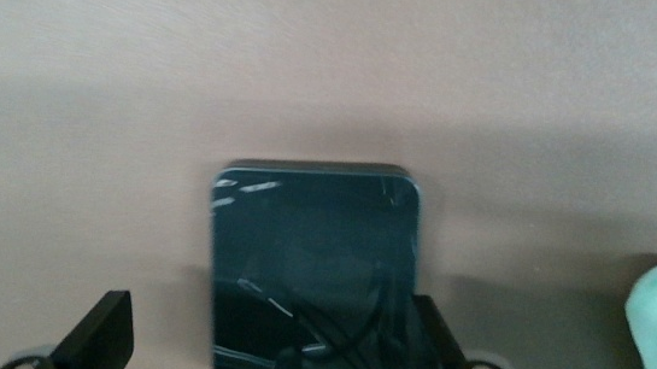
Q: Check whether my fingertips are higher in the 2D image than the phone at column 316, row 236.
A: No.
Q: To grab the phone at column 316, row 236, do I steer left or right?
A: Right, as far as I can tell.
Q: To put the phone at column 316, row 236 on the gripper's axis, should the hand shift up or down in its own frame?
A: Move the gripper up.
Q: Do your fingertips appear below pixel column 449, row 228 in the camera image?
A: Yes.
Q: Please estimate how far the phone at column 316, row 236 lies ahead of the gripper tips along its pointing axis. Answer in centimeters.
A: Looks like 0.7 centimeters.
